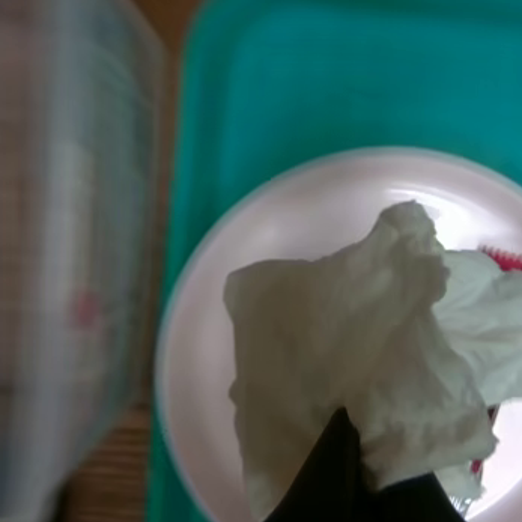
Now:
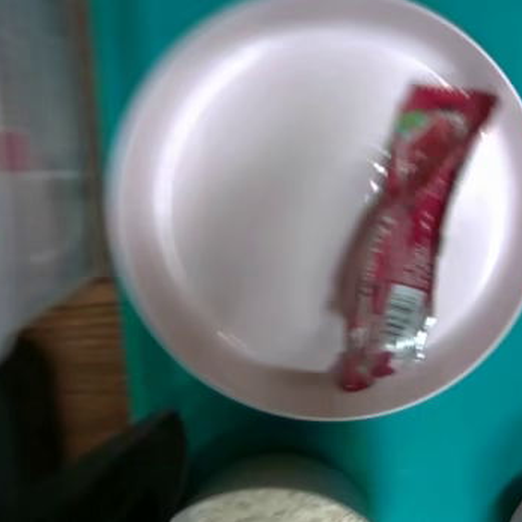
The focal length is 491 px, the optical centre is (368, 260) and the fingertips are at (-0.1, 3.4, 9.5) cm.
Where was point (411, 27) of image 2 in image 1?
[481, 193]
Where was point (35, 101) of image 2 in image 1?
[111, 247]
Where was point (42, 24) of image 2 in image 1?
[127, 159]
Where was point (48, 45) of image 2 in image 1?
[130, 182]
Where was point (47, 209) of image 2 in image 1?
[101, 352]
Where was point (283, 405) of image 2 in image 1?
out of view
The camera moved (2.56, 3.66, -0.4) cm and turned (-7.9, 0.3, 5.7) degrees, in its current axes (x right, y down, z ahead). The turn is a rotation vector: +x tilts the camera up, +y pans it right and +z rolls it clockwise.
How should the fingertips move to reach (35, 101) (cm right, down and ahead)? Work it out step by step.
Match in image 1: (111, 247)
Lens distortion: small
Corrected for the turn = (111, 247) rotated by (7.9, -0.3, -5.7) degrees = (102, 205)
Shift in y = 205 - 101 = 104 px
Pixels from centre = 205 - 260 = -55 px
Depth = (focal length * move down - pixels from centre * move ahead) / shift = (491 * 3.66 - (-55) * (-0.4)) / 104 = (1797.06 - 22) / 104 = 1775.06 / 104 = 17.1 cm
Right of the camera ~ -11.8 cm
Down from the camera ~ -5.6 cm
From the fingertips = (right, down, depth) - fingertips = (-11.8, -5.6, 17.1) - (-0.1, 3.4, 9.5) = (-11.7, -9.0, 7.6) cm
Between the fingers? no
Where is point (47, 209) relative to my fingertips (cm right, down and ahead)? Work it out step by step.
Match in image 1: (101, 352)
Lens distortion: small
Corrected for the turn = (101, 352) rotated by (7.9, -0.3, -5.7) degrees = (110, 309)
Shift in y = 309 - 209 = 100 px
Pixels from centre = 309 - 260 = 49 px
Depth = (focal length * move down - pixels from centre * move ahead) / shift = (491 * 3.66 - 49 * (-0.4)) / 100 = (1797.06 - (-19.6)) / 100 = 1816.66 / 100 = 18.2 cm
Right of the camera ~ -12.1 cm
Down from the camera ~ -1.9 cm
From the fingertips = (right, down, depth) - fingertips = (-12.1, -1.9, 18.2) - (-0.1, 3.4, 9.5) = (-12.0, -5.3, 8.7) cm
Between the fingers? no
